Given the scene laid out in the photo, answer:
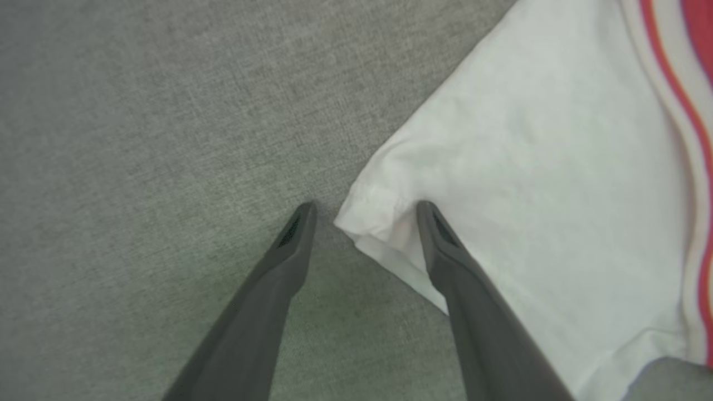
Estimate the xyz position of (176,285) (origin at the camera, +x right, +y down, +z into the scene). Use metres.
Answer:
(-0.068, 0.036, 0.101)

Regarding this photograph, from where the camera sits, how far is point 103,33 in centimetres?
9.1

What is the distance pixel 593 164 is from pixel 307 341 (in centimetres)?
12.2

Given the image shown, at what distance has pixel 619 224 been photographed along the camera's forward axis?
9.5cm

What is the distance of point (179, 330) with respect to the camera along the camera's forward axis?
104 millimetres

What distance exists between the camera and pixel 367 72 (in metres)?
0.09

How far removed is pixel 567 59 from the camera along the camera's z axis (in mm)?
88

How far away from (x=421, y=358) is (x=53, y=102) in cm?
16.9

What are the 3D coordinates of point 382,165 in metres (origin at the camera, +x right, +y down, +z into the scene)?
(0.009, -0.009, 0.093)

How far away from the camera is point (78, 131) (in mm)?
94

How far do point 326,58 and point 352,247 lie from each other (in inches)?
2.57

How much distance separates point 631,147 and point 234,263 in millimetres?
148

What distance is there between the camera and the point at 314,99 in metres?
0.09

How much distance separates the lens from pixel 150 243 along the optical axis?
0.324ft

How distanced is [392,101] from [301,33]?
38 millimetres

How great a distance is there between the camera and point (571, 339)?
103mm

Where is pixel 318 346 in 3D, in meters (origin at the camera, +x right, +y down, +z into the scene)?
(-0.014, 0.060, 0.103)
